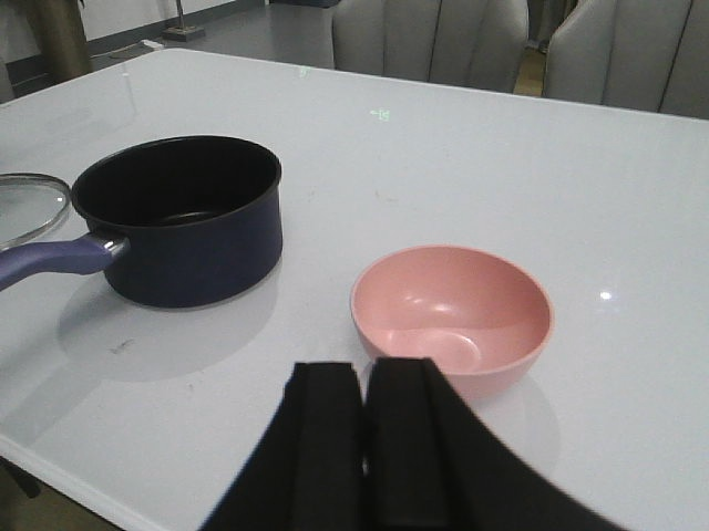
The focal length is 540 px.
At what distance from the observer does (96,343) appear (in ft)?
1.390

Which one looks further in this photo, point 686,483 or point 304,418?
point 686,483

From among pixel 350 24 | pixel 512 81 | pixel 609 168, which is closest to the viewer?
pixel 609 168

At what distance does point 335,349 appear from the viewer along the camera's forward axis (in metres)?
0.414

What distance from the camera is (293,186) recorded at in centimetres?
63.1

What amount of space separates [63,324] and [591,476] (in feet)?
1.305

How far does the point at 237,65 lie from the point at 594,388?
87.4 centimetres

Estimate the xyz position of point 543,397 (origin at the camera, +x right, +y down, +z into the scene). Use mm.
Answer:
(130, 99, 372)

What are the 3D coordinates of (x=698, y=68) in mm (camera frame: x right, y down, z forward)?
(675, -359, 1068)

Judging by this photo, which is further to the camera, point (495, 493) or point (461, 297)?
point (461, 297)

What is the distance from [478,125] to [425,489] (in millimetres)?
748

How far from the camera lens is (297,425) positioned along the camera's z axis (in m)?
0.088

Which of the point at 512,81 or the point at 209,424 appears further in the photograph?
the point at 512,81

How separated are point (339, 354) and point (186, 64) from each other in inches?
32.05

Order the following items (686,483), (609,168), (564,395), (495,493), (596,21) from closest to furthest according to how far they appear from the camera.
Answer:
(495,493) < (686,483) < (564,395) < (609,168) < (596,21)

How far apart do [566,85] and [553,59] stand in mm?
61

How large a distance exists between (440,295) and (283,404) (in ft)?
1.121

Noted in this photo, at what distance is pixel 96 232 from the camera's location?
409mm

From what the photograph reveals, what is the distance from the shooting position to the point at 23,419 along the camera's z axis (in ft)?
1.198

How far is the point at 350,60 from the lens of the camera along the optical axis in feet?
4.377

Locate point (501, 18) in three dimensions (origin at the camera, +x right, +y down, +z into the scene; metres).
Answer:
(0.320, -0.500, 1.171)

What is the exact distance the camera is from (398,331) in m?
0.410

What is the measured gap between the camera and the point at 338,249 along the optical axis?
1.717ft
